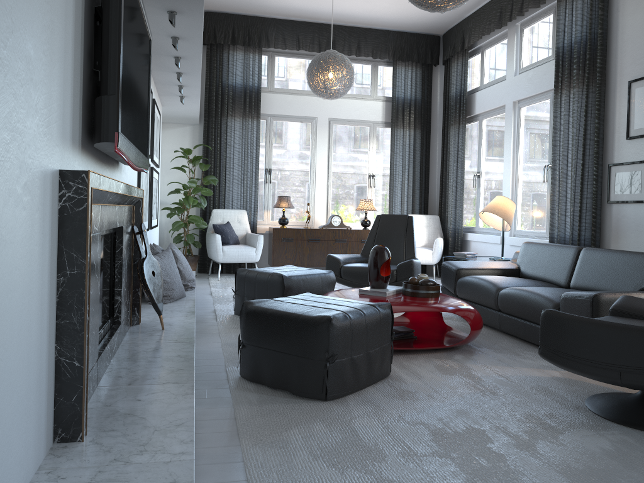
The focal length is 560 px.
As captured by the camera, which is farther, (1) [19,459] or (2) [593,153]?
(2) [593,153]

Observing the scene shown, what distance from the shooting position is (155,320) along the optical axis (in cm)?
330

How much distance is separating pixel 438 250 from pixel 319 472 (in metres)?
5.35

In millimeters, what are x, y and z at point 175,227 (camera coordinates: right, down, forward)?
(-1649, 100, 6286)

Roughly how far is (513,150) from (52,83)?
5.44 m

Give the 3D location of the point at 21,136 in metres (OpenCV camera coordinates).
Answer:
(-0.65, -0.18, 1.20)

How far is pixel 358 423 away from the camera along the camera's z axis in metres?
2.16

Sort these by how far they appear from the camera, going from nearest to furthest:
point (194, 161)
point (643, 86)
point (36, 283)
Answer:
point (36, 283)
point (643, 86)
point (194, 161)

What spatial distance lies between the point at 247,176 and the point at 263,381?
4795 millimetres

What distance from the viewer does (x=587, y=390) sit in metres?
2.65

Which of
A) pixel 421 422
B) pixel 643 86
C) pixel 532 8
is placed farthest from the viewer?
pixel 532 8

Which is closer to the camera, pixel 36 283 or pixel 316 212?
pixel 36 283

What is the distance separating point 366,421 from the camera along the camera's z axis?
2176 millimetres

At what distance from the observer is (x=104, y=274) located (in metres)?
2.45

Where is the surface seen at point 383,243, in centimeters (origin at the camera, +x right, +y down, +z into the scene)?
(59, 23, 532)

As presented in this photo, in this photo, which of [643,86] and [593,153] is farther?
[593,153]

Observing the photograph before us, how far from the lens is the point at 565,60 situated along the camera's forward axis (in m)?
5.10

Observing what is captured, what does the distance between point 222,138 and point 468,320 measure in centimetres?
463

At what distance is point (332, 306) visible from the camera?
2.63 meters

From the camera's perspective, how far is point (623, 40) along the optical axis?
452 cm

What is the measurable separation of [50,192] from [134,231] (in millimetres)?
1648

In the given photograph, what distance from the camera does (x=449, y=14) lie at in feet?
22.6

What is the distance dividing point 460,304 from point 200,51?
7.84ft
